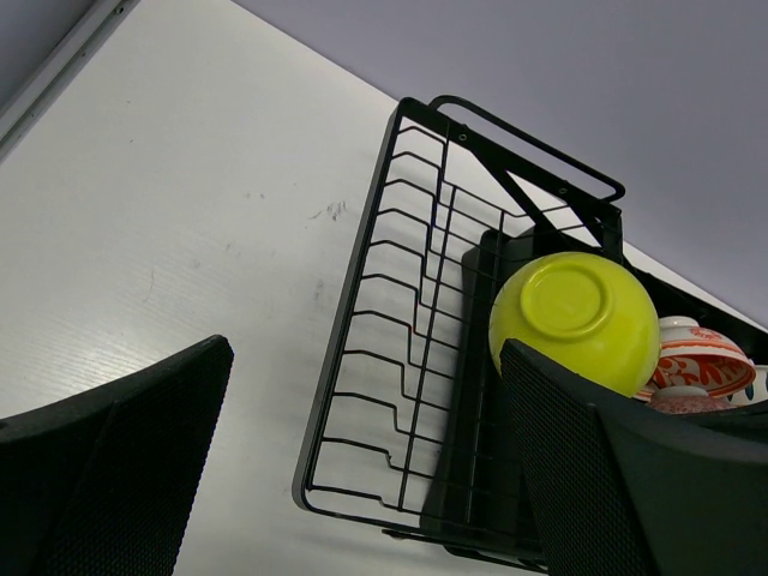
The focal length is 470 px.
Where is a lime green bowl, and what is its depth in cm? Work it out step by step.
Position in the image: (571, 305)
Edges: (495, 303), (659, 335)
Span in the image = sqrt((659 - 495)^2 + (335 - 303)^2) = 167 px
True span ≈ 10.0 cm
Depth = focal length * true span / span in the image = 470 * 10.0 / 167 = 28.1 cm
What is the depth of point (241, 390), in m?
0.37
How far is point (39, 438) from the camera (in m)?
0.07
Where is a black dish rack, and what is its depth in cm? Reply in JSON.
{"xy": [409, 455], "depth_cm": 41.1}
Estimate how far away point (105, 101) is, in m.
0.40
